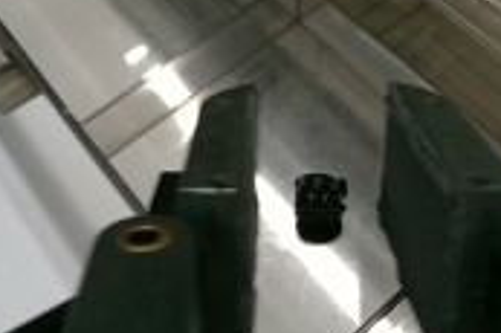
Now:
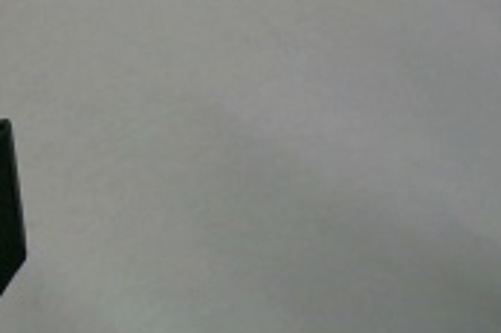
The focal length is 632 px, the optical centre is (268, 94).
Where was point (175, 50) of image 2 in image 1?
out of view
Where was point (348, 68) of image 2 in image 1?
out of view
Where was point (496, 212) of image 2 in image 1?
out of view
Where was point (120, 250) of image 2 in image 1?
out of view
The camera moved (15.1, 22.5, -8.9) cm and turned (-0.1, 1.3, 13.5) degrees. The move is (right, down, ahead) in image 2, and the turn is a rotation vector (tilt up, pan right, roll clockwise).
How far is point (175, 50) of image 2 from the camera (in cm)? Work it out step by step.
In image 1: out of view, so can't triangulate
Estimated depth ≈ 17.4 cm
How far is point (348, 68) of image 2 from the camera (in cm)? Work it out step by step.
In image 1: out of view, so can't triangulate
Estimated depth ≈ 16.3 cm
